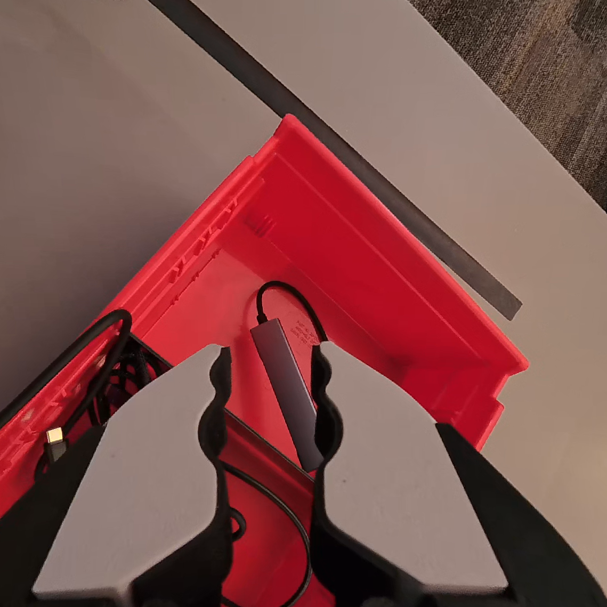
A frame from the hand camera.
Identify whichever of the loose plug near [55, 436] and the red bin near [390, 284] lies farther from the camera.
the red bin
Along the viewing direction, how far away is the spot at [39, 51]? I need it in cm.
30.7 centimetres
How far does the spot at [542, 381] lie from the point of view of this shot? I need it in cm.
43.1 centimetres
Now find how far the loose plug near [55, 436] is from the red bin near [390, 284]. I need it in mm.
224 millimetres
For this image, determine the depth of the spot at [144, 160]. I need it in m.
0.320 metres
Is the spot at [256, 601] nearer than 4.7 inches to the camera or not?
no
